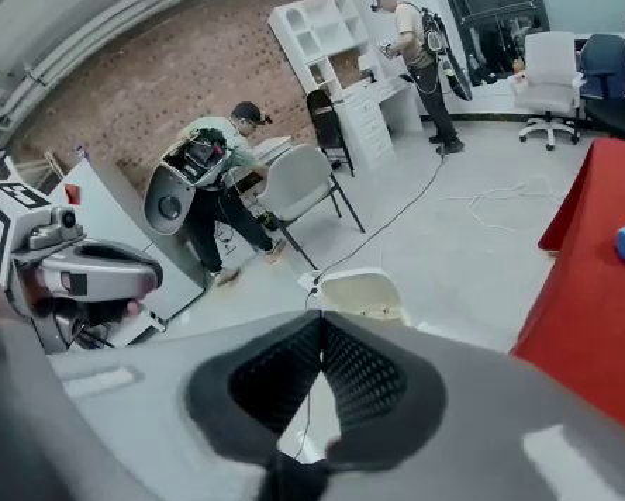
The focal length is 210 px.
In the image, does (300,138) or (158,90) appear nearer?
(158,90)

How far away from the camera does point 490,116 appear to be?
152.9 cm

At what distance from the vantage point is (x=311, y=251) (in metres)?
1.61

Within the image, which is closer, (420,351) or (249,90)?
(420,351)

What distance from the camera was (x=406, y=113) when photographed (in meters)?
2.08

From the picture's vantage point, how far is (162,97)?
1.43m

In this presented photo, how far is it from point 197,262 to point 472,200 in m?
2.54

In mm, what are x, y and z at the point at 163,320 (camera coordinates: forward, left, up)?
(1831, 1410, -716)

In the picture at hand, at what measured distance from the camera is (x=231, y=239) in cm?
184.4

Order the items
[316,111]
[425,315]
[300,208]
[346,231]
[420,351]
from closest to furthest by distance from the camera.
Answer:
[420,351], [425,315], [300,208], [346,231], [316,111]

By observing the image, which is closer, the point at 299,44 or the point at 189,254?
the point at 299,44

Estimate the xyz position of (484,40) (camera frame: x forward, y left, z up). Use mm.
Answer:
(1107, -1806, 2061)

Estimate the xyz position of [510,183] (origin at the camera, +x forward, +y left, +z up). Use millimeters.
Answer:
(1041, -1317, 382)

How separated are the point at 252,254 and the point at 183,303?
2.613 feet

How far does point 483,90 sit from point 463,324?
2.30 m

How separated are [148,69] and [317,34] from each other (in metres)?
1.73

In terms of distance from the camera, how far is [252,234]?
1.69 meters

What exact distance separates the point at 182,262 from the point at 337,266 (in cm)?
141.9

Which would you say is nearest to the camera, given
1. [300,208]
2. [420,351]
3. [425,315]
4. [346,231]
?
[420,351]

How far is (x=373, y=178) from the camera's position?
1.90m

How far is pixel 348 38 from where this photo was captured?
1573mm

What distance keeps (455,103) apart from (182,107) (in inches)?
116.42

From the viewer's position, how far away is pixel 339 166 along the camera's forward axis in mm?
2400
